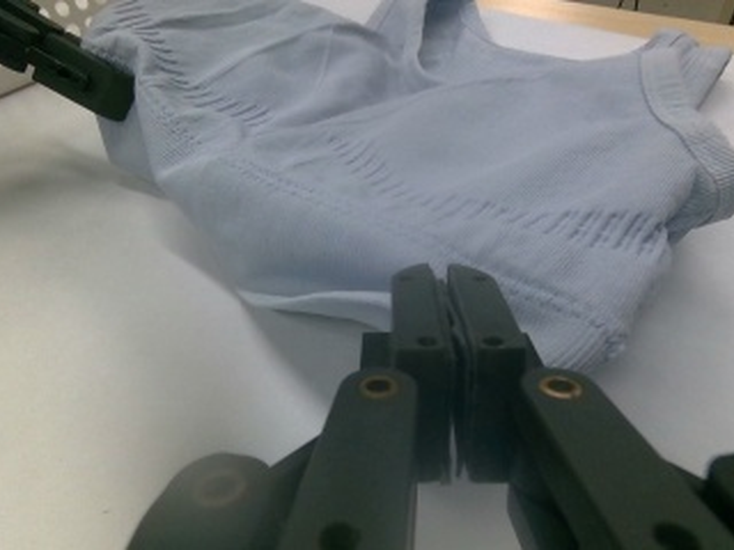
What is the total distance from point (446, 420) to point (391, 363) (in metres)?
0.013

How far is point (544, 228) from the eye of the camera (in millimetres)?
150

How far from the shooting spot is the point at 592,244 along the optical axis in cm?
13.9

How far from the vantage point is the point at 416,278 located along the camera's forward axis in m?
0.103

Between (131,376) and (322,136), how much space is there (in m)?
0.123

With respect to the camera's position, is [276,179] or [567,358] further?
[276,179]

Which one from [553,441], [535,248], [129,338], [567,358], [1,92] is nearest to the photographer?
[553,441]

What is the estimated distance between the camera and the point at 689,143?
16.0 centimetres

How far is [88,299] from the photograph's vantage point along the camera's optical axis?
0.221 m

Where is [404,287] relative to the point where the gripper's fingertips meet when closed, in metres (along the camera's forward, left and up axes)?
(-0.014, 0.007, 0.004)

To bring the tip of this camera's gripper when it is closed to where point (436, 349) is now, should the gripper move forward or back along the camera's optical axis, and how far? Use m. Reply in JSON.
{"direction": "back", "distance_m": 0.035}

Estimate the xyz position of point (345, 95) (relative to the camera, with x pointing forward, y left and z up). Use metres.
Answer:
(0.257, 0.011, 0.093)

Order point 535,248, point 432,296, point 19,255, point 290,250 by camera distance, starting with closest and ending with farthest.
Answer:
point 432,296, point 535,248, point 290,250, point 19,255

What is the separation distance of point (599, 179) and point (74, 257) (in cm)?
23.0

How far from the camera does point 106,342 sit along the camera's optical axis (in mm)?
203

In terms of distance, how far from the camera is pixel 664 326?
17.5 centimetres

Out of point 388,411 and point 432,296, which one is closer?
point 388,411

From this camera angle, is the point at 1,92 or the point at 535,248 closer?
the point at 535,248

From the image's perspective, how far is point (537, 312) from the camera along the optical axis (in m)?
0.126

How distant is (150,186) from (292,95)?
0.093 meters

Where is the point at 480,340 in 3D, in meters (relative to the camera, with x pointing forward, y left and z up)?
(0.078, -0.018, -0.010)

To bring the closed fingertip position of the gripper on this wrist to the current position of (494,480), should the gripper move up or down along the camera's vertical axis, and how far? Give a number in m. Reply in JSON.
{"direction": "down", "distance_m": 0.027}

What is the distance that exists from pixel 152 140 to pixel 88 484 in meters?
0.145

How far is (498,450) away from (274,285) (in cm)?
12.4

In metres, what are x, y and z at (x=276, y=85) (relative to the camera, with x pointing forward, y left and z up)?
(0.254, 0.045, 0.096)

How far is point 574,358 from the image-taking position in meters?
0.116

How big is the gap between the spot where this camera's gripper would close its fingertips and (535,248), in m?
0.047
